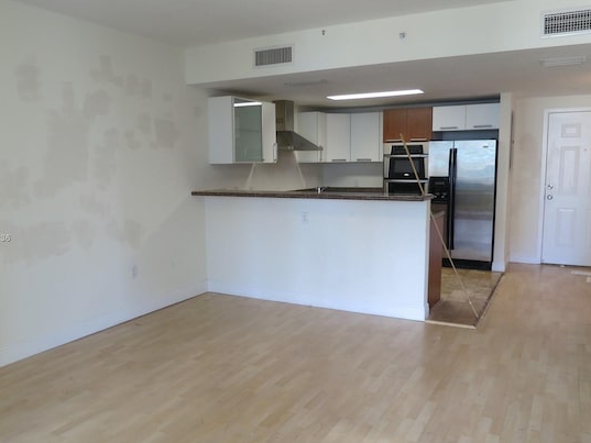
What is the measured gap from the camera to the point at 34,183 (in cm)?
367

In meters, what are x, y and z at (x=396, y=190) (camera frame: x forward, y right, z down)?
(7.20, 1.47, -0.45)

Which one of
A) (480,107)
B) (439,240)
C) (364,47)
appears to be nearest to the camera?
(364,47)

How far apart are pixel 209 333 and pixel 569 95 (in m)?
5.63

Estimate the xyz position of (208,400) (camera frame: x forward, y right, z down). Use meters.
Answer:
(2.95, -0.53, 1.09)

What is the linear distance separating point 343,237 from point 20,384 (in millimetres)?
2906

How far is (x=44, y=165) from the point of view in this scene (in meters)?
3.74

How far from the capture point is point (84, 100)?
13.2ft

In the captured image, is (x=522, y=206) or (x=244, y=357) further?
(x=522, y=206)

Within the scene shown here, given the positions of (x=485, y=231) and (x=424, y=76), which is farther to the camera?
(x=485, y=231)

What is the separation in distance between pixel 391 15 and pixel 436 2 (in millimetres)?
435

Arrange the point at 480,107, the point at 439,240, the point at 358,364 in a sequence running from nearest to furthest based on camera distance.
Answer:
1. the point at 358,364
2. the point at 439,240
3. the point at 480,107

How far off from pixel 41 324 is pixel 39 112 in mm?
1609

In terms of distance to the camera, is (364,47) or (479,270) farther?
(479,270)

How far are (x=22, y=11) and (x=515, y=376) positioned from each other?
4269 mm

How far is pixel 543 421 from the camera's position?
2664 millimetres

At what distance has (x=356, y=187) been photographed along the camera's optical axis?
8077 mm

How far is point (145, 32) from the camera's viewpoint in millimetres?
4405

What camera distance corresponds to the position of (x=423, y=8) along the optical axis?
3.81 m

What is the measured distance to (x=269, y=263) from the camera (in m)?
5.18

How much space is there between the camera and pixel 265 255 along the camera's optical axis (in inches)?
205

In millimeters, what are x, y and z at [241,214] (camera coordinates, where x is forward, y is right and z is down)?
(5327, -583, -69)

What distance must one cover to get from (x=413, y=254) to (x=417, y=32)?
73.0 inches
